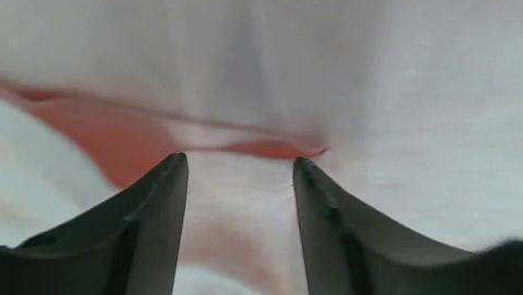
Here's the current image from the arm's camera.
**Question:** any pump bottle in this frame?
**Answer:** No, there's no pump bottle in view.

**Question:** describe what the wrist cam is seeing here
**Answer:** A blurry close-up of two dark gripper fingers over pale pinkish, fabric-like material with a reddish fold or edge running between them.

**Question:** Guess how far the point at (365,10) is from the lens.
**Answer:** About 0.133 metres.

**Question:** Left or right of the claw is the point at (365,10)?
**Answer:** Right, I think.

